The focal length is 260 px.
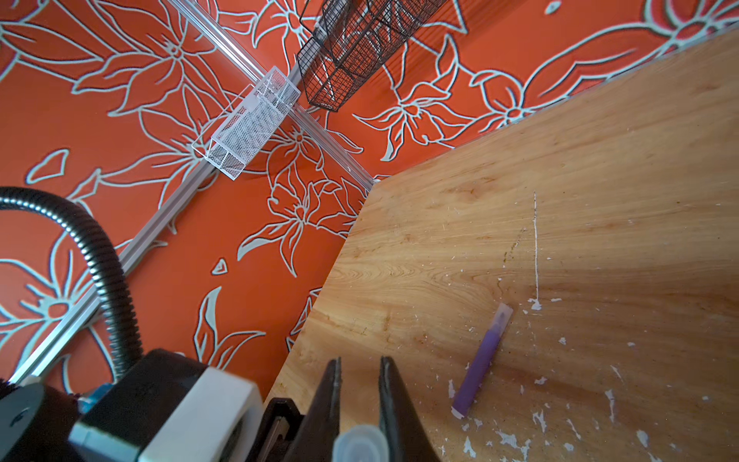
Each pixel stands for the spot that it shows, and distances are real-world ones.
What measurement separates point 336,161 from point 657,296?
798 millimetres

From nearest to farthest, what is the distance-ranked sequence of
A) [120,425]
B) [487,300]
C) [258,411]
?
[120,425]
[258,411]
[487,300]

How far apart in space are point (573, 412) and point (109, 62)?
980 millimetres

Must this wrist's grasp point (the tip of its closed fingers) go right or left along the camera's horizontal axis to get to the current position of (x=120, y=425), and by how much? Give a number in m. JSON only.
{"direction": "left", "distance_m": 0.072}

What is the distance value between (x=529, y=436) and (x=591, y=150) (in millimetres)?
348

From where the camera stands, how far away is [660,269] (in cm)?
24.1

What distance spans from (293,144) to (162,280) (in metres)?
0.483

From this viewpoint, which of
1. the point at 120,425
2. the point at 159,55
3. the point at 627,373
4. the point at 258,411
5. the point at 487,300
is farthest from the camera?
the point at 159,55

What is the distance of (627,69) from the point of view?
41.3cm

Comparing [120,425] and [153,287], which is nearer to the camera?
[120,425]

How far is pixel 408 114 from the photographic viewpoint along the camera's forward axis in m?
0.664

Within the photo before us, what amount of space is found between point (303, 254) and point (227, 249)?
20.7 cm

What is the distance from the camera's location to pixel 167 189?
24.37 inches

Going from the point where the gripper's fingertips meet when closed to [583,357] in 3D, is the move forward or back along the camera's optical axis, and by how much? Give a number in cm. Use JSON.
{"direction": "forward", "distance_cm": 15.2}

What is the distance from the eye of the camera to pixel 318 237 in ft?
2.706

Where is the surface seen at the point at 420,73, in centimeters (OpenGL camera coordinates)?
(13.1, 30.9, -57.0)

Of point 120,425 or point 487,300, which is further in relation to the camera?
point 487,300

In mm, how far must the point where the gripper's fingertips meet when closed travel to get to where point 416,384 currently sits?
318

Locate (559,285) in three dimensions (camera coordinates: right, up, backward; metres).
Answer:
(0.228, -0.066, -0.297)

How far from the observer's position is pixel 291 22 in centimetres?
60.1

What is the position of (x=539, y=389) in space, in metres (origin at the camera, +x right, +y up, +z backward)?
(0.178, -0.155, -0.257)

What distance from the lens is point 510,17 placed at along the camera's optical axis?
0.429m

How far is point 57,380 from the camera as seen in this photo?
484 millimetres

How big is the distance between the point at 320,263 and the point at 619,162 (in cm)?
69.5

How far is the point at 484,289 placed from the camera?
0.364 m

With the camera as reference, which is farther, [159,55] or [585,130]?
[159,55]

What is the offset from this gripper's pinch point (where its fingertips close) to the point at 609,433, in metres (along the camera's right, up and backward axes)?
(0.202, -0.108, -0.115)
